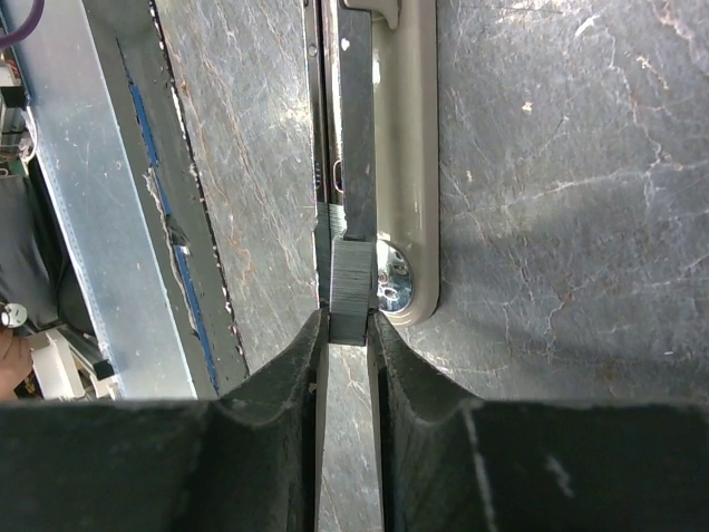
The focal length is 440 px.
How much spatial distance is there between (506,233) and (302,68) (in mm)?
108

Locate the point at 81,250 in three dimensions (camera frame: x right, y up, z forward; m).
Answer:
(-0.390, 0.022, 0.618)

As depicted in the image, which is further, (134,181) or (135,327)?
(135,327)

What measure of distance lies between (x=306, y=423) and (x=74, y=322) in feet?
3.28

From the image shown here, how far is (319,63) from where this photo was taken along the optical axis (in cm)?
12.6

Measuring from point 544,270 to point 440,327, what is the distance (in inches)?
1.88

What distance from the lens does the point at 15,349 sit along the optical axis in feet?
2.98

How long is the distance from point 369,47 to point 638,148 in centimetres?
7.3

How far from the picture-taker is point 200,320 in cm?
34.4

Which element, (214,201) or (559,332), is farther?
(214,201)

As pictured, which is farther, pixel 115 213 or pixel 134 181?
pixel 115 213

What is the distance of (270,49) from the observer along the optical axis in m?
0.19

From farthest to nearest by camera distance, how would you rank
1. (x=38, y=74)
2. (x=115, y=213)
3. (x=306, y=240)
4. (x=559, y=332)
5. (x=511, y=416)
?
(x=38, y=74)
(x=115, y=213)
(x=306, y=240)
(x=559, y=332)
(x=511, y=416)

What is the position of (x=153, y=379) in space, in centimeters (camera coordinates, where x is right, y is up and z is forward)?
(-24.0, -13.5, 51.5)

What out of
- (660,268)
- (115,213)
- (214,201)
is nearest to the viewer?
(660,268)

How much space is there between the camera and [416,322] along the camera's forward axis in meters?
0.16

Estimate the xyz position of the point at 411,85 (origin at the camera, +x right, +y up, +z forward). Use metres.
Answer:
(0.018, 0.056, 0.134)

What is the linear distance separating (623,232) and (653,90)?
0.03 m

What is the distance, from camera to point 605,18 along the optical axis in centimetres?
9.8

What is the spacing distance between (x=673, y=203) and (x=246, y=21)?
18.4cm

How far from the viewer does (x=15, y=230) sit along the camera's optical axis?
0.94 m

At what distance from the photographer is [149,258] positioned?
393mm

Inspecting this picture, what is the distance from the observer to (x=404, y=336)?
0.18m
